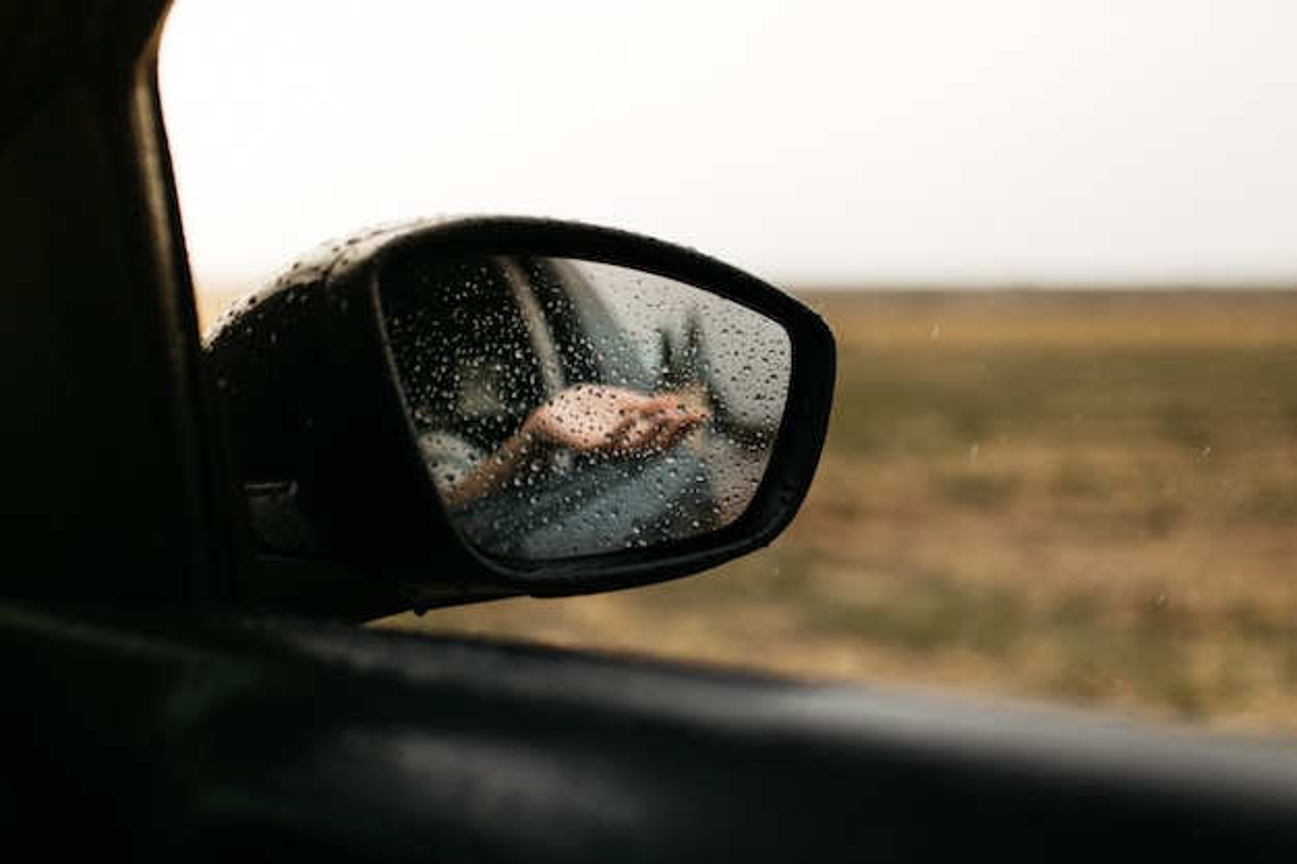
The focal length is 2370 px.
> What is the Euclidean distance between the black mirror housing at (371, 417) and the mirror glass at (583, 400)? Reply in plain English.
Somewhere around 15.0 cm.
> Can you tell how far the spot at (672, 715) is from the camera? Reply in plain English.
Maybe 71.0 cm.
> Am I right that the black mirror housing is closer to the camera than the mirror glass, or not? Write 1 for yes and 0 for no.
1
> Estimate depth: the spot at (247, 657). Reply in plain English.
It's about 79.9 cm away.
